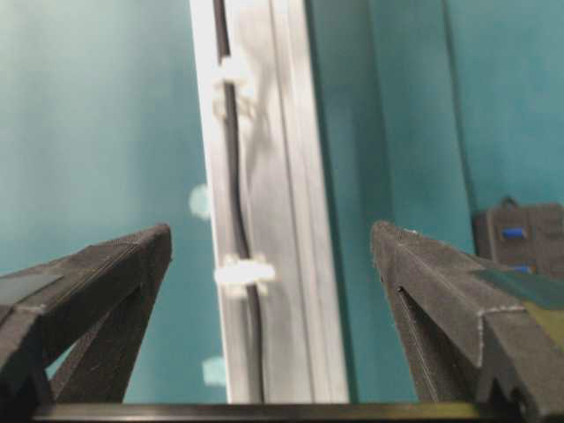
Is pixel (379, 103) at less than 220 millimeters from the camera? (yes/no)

no

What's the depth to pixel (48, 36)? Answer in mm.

~321 millimeters

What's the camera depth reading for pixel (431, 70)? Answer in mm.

~333 millimeters

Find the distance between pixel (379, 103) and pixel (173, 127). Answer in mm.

~117 millimeters

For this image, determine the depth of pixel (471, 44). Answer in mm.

~343 millimeters

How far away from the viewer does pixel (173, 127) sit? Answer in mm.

~318 millimeters

